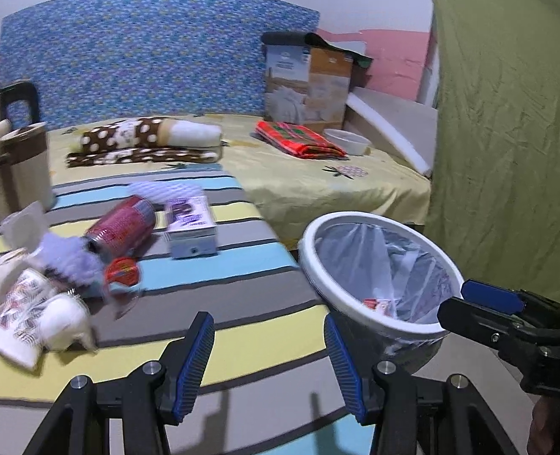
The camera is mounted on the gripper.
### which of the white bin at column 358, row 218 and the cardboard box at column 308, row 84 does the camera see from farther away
The cardboard box sits farther back.

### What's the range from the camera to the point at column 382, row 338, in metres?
Roughly 0.228 metres.

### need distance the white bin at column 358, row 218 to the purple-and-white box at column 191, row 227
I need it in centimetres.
Best guess: 27.1 centimetres.

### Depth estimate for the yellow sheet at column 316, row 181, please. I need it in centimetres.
The yellow sheet at column 316, row 181 sits about 74.0 centimetres away.

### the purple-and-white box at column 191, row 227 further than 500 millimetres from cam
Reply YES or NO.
NO

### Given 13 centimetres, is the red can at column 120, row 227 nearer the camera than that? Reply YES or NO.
NO

